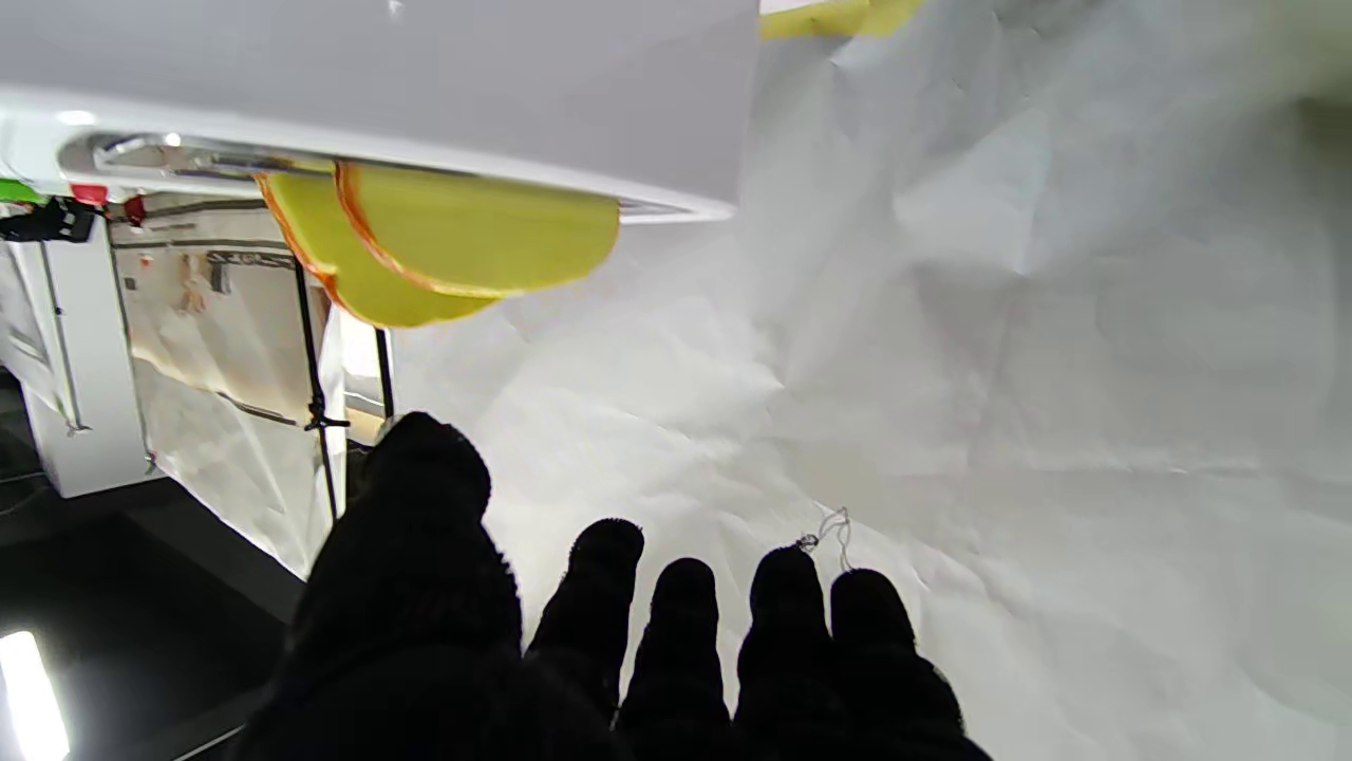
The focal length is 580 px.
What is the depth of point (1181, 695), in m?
0.504
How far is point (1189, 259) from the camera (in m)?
0.539
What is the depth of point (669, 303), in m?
0.809
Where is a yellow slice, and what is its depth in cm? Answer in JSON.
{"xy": [490, 239], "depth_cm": 16.6}
